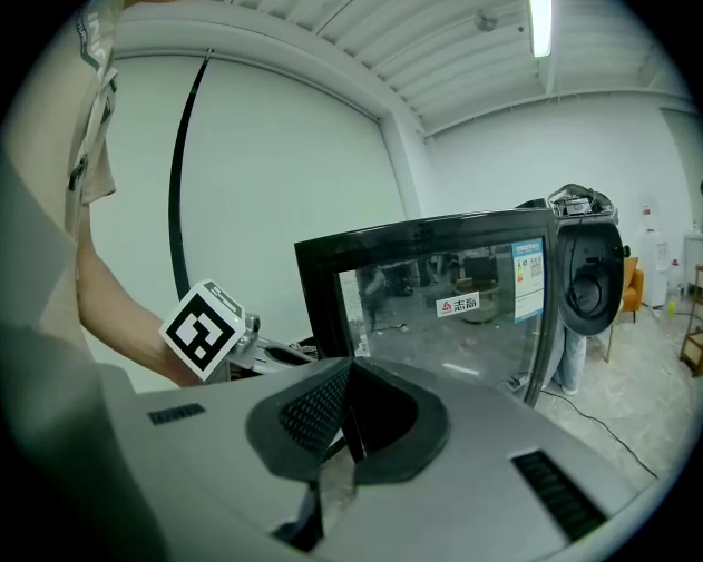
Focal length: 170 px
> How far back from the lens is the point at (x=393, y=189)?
Roughly 1.497 meters from the viewpoint.
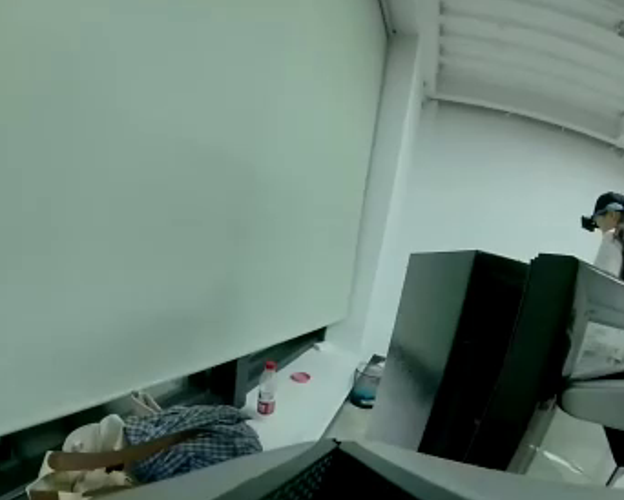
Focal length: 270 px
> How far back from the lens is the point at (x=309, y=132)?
Roughly 1.012 meters from the viewpoint.
